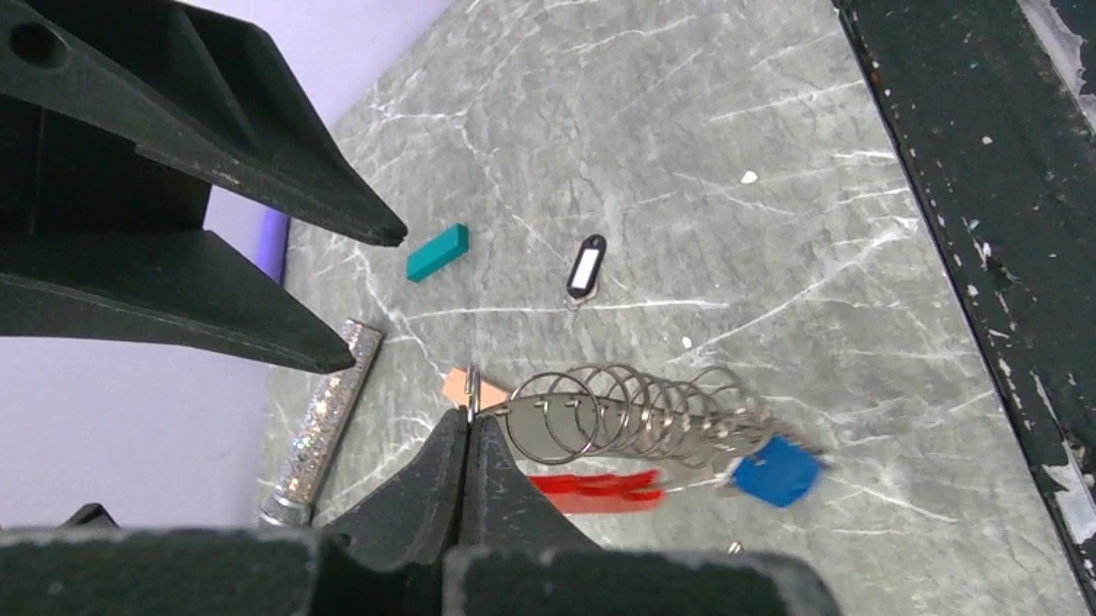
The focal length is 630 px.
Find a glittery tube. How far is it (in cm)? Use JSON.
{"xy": [289, 502], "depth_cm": 61.2}
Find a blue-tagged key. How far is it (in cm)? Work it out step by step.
Pixel: (774, 475)
Endpoints: (761, 499), (793, 445)
Span in the image = √((793 - 761)² + (499 - 445)²) = 63 px
True span ≈ 3.2 cm
Depth = focal length × true span / span in the image = 630 × 3.2 / 63 = 32.0 cm
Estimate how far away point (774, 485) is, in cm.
31.2
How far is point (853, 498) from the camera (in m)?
0.295
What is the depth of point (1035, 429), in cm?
25.3
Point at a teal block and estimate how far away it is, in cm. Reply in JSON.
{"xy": [444, 248], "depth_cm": 57.5}
